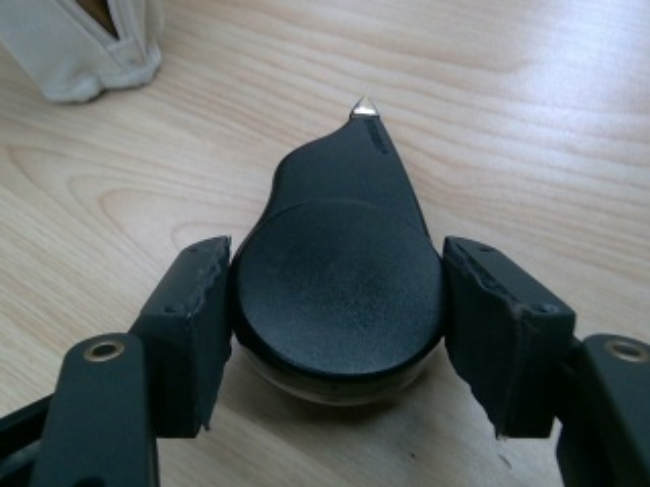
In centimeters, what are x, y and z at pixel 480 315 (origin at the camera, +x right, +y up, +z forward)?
(2.7, -1.3, 7.9)

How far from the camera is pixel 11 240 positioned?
0.431 feet

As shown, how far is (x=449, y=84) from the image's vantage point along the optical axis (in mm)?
169

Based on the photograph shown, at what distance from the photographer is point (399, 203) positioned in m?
0.102

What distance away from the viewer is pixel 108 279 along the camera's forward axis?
124mm

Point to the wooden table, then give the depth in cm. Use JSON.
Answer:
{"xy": [581, 122], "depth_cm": 15.7}

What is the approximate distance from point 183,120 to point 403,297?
11.4 centimetres

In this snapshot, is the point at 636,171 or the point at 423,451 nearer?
the point at 423,451

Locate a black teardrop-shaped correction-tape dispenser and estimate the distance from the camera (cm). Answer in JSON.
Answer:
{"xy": [338, 264], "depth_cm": 8.8}

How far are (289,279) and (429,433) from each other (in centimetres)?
5.1

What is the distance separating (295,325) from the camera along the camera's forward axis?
0.265ft

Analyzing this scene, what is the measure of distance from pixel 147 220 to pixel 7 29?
0.076 meters

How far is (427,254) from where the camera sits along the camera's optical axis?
9.1 centimetres

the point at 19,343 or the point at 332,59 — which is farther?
the point at 332,59

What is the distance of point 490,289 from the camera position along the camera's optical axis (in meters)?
0.077

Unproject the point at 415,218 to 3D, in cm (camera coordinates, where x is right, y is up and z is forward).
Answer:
(2.0, 0.6, 9.9)

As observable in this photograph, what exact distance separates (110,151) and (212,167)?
0.039m

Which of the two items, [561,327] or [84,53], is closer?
[561,327]

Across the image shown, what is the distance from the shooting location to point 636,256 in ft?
0.422
